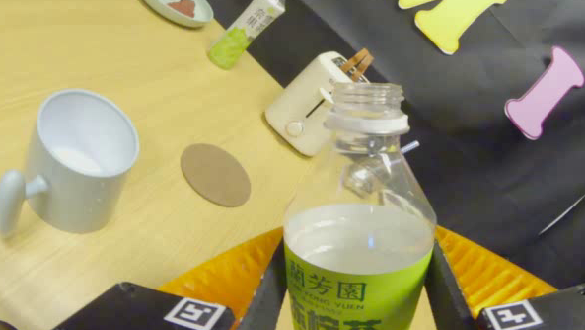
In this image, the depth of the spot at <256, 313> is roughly 0.09 m.
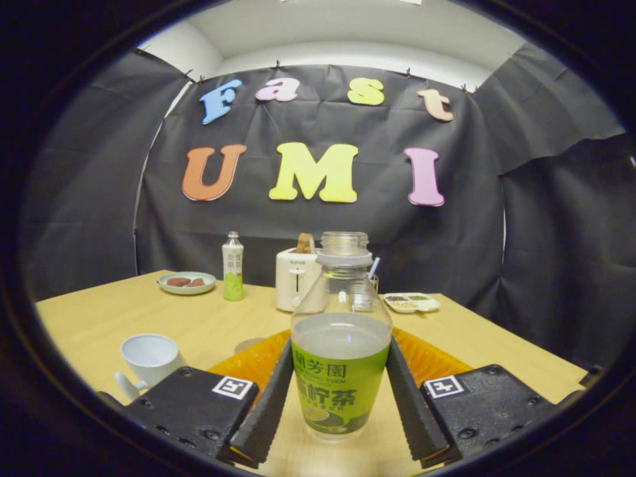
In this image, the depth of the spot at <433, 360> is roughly 0.08 m.
